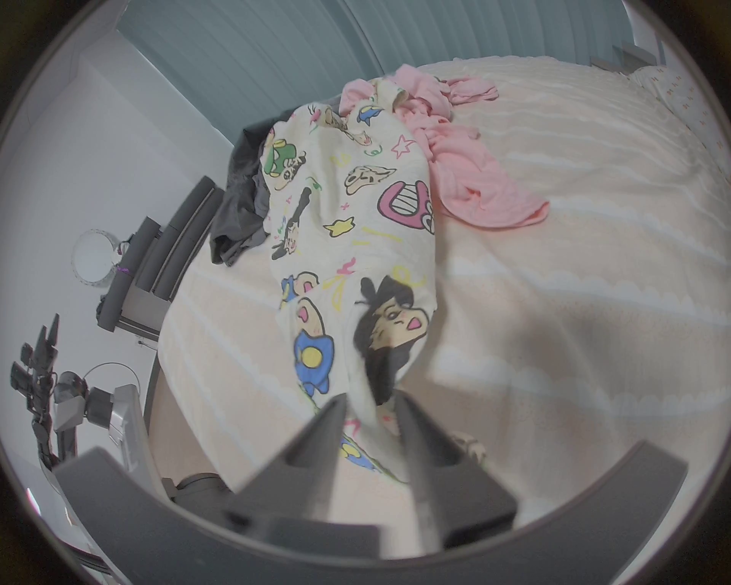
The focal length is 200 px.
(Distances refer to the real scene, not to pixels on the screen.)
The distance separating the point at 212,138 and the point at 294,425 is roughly 248.6cm.
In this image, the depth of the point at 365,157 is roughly 15.5cm.
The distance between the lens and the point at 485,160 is 15.5cm.
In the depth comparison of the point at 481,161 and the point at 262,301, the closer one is the point at 481,161.
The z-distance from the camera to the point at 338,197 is 13.8cm.
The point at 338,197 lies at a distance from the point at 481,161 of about 14.9cm.
